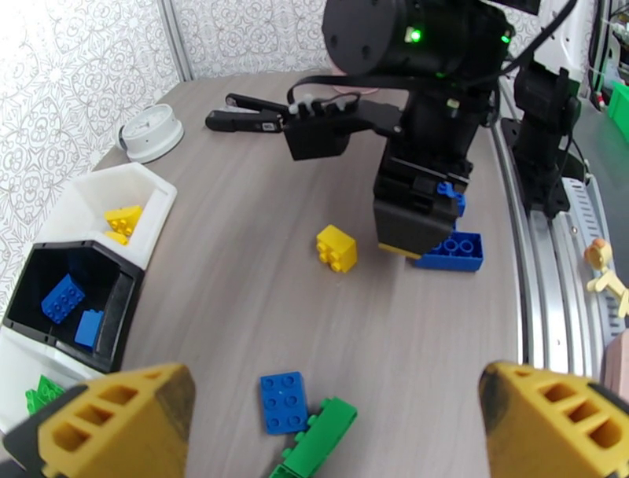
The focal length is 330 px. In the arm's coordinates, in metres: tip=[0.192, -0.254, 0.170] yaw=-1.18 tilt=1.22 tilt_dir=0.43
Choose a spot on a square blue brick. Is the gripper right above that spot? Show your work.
Square blue brick: at (283, 402)
Spot straight below the gripper: (356, 437)
Error right in the image ≈ -0.053 m
Error up in the image ≈ 0.026 m
Image right, in the arm's axes = (cos(yaw), sin(yaw)) = (cos(-1.18), sin(-1.18)) = (0.381, -0.925)
Image up, in the arm's axes = (-sin(yaw), cos(yaw)) = (0.925, 0.381)
Move = error right * image right + error up * image up = -0.053 * (0.381, -0.925) + 0.026 * (0.925, 0.381) = (0.004, 0.059) m
New position = tip + move = (0.192, -0.254) + (0.004, 0.059) = (0.196, -0.195) m
Distance to move = sqrt(0.004^2 + 0.059^2) = 0.059 m
Lined up (within 0.02 m)? 0.059 >= 0.02, so no
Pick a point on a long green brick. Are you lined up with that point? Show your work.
Long green brick: at (314, 441)
Spot straight below the gripper: (356, 437)
Error right in the image ≈ -0.028 m
Error up in the image ≈ -0.005 m
Image right, in the arm's axes = (cos(yaw), sin(yaw)) = (cos(-1.18), sin(-1.18)) = (0.381, -0.925)
Image up, in the arm's axes = (-sin(yaw), cos(yaw)) = (0.925, 0.381)
Move = error right * image right + error up * image up = -0.028 * (0.381, -0.925) + (-0.005) * (0.925, 0.381) = (-0.015, 0.024) m
New position = tip + move = (0.192, -0.254) + (-0.015, 0.024) = (0.177, -0.230) m
Distance to move = sqrt((-0.015)^2 + 0.024^2) = 0.028 m
Lined up (within 0.02 m)? 0.028 >= 0.02, so no
